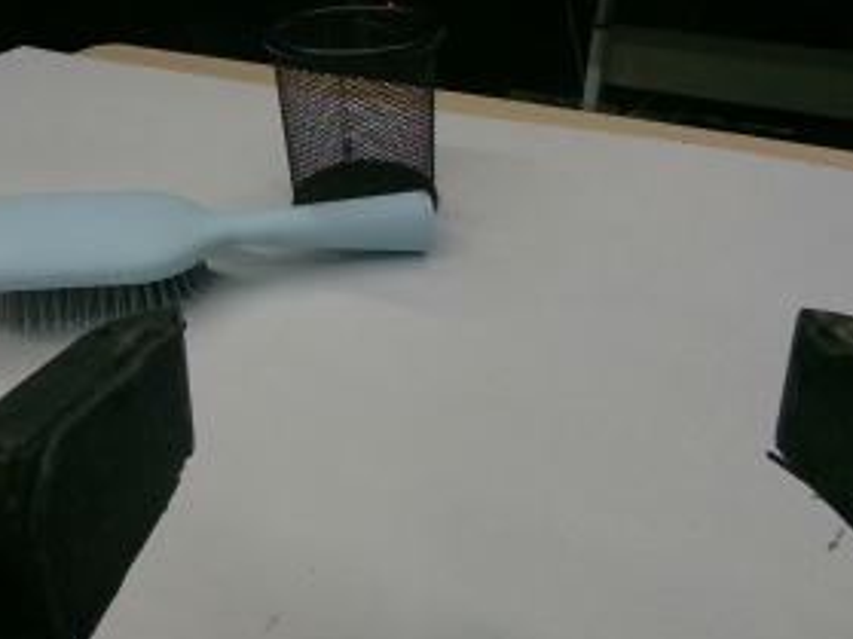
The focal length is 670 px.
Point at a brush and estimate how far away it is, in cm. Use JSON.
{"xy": [50, 261], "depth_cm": 26.5}
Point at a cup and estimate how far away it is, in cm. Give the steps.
Pixel: (386, 120)
Opposite edges: (282, 105), (432, 105)
Span in pixels = 432 - 282 = 150 px
Actual span ≈ 7.4 cm
Depth = focal length * actual span / span in pixels = 670 * 7.4 / 150 = 33.1 cm
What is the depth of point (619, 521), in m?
0.216
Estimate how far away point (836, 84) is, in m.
1.509
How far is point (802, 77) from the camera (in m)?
1.533
